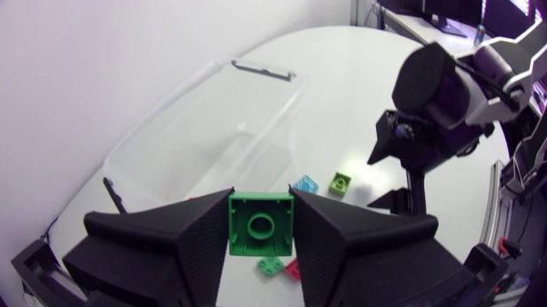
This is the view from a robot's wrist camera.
What depth would a depth sensor at the camera report for the green duplo brick located at (261, 224)? No need to be exact.
Answer: Approx. 98 millimeters.
quick q: the spot at (223, 92) under 190 millimeters from the cam?
Answer: No.
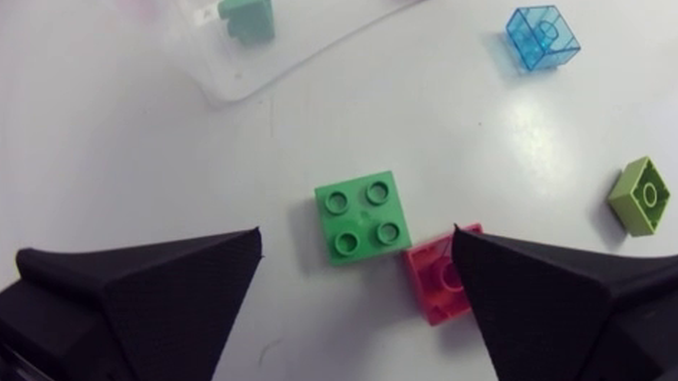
What depth would a depth sensor at the camera report for the spot at (263, 28)? No need to be exact.
Answer: Approx. 151 millimeters.
quick q: the translucent blue brick located at (542, 36) under 270 millimeters from the cam?
Answer: Yes.
